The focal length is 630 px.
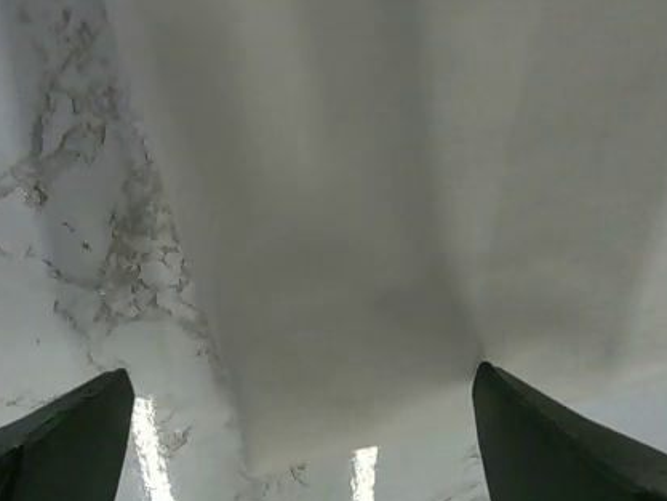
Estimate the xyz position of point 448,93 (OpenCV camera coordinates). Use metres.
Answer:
(0.025, -0.034, 0.140)

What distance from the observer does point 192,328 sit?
16.3 cm

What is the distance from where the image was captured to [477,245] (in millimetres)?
157

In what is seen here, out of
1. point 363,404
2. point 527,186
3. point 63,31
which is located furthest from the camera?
point 363,404

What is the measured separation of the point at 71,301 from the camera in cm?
15.3

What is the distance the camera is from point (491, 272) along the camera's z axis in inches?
6.32

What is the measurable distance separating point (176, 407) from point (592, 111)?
131 mm

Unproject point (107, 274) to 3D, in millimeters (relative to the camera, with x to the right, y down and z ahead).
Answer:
(-55, 6, 151)

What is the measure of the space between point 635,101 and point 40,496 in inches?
5.74

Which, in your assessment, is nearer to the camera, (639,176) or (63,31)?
(63,31)

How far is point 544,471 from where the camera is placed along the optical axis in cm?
10.5

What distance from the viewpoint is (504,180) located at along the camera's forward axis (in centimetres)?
15.1

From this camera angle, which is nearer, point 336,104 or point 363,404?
point 336,104

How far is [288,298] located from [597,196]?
7.9 centimetres

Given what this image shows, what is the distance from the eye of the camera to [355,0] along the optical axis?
129 mm

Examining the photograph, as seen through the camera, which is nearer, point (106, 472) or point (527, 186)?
point (106, 472)

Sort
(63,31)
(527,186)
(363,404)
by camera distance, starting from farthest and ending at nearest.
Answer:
1. (363,404)
2. (527,186)
3. (63,31)

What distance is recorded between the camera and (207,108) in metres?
0.135

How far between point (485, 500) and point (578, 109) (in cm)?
14.1

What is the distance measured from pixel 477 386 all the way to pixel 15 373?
0.120 m

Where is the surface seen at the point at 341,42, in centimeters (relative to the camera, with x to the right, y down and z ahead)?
(0.1, -4.2, 13.2)

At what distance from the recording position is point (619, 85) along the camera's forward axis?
145 mm

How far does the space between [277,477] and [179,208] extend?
9.8cm
